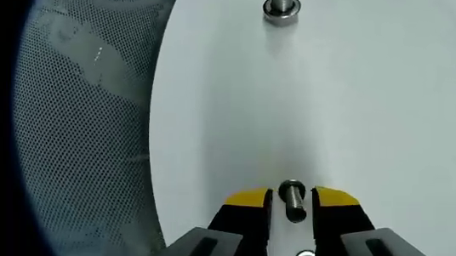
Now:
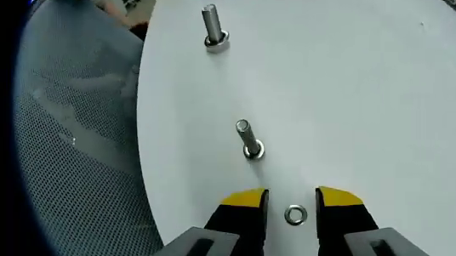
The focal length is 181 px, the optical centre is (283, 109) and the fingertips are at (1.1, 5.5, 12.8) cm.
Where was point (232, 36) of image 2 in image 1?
[304, 7]
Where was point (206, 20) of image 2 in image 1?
out of view
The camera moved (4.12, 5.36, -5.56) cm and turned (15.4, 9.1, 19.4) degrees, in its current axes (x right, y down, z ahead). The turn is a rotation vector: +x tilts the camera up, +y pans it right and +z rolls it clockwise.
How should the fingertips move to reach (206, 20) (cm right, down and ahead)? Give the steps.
In image 1: out of view, so can't triangulate
Depth by eye ≈ 19.6 cm
Right of the camera ≈ -9.9 cm
Down from the camera ≈ -11.5 cm
Offset = (right, down, depth) − fingertips = (-9.9, -11.5, 19.6) − (1.1, 5.5, 12.8) = (-11.0, -17.0, 6.8) cm
Is that point where the fingertips would close? no
